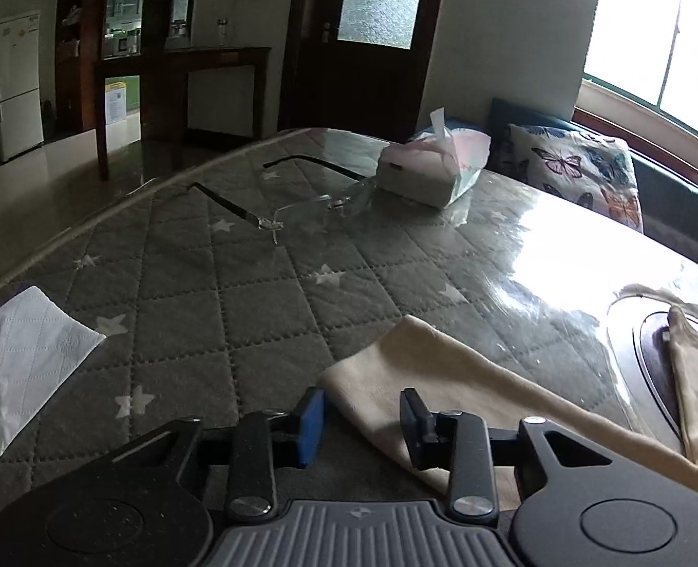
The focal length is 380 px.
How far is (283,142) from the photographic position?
508mm

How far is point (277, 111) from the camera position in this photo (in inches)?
87.32

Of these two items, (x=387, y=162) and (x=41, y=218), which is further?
(x=41, y=218)

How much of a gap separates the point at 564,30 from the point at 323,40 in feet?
4.757

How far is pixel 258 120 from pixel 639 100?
2.585m

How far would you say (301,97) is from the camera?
2.210m

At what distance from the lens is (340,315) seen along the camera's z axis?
23.5 centimetres

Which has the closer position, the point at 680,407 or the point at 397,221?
the point at 680,407

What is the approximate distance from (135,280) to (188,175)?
7.58 inches

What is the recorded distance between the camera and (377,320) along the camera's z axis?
0.236 meters

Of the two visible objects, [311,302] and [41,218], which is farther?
[41,218]

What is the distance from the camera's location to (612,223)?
0.491 m

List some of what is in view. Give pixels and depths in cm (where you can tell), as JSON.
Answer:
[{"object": "butterfly cushion", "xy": [581, 169], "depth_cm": 130.8}, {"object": "grey quilted table cover", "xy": [237, 298], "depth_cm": 23.6}, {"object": "bright window", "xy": [678, 51]}, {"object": "cream sleeve", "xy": [442, 370], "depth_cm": 19.8}, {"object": "crumpled white paper napkin", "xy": [16, 359]}]

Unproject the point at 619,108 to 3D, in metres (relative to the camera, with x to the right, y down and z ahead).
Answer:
(1.740, -1.174, 1.823)

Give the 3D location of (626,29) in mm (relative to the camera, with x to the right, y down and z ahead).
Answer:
(1830, -1755, 1601)

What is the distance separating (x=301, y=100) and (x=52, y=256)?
2.279 metres

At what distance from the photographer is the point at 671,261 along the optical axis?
16.69 inches

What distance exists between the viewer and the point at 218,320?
217mm
